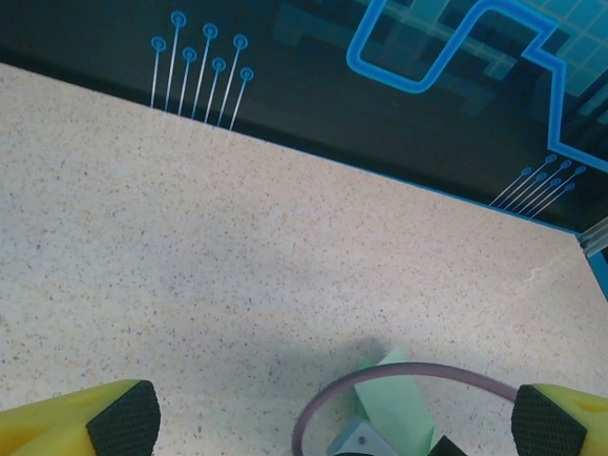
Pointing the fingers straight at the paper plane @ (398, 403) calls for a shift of 69 mm to the right and 277 mm down.
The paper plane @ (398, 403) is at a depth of 444 mm.
